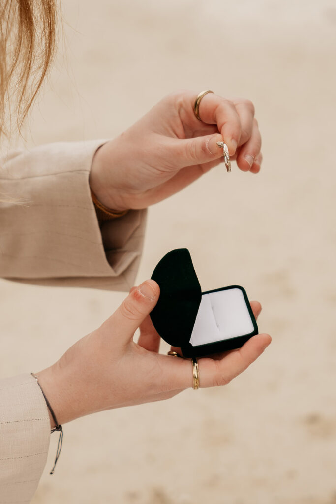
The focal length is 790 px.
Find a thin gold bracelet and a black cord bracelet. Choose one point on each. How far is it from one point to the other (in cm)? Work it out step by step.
Thin gold bracelet: at (105, 210), depth ≈ 54.9 cm
Black cord bracelet: at (55, 427), depth ≈ 44.4 cm
Offset across the image ≈ 12.9 cm
Depth offset = 54.9 − 44.4 = 10.5 cm
Total distance = √(offset across the image² + depth offset²) = √(12.9² + 10.5²) = 16.6 cm
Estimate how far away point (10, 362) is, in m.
0.72
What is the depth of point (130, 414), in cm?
67.0
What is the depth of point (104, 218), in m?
0.56
